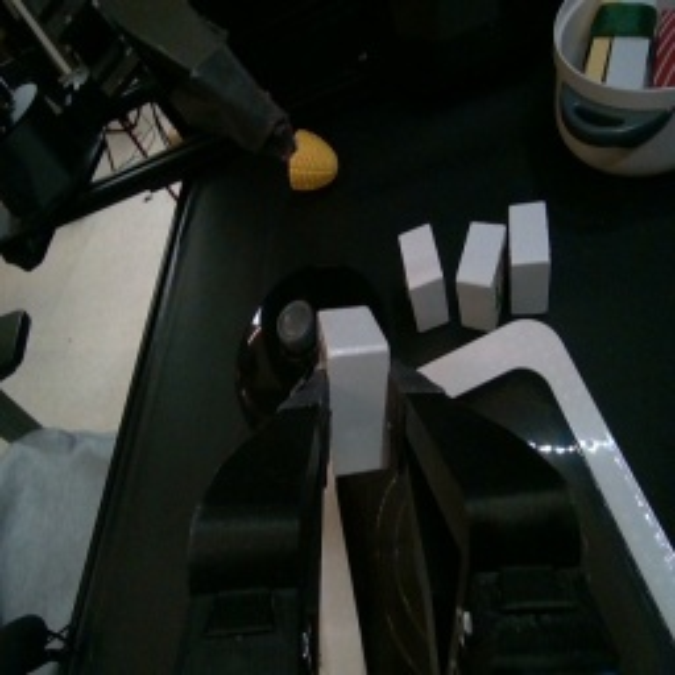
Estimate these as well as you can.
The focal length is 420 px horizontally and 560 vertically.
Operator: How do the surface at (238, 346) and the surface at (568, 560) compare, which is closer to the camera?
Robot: The nearer to the camera, of the surface at (238, 346) and the surface at (568, 560), is the surface at (568, 560).
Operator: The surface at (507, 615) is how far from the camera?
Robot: From the lens, the surface at (507, 615) is about 7 centimeters away.
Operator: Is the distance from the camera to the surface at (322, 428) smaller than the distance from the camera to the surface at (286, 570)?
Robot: No.
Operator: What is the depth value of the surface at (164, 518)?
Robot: The surface at (164, 518) sits 28 centimeters from the camera.
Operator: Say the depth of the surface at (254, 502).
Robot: The surface at (254, 502) has a depth from the camera of 8 centimeters.
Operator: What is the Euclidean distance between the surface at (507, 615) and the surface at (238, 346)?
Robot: The vector from the surface at (507, 615) to the surface at (238, 346) has a length of 28 centimeters.
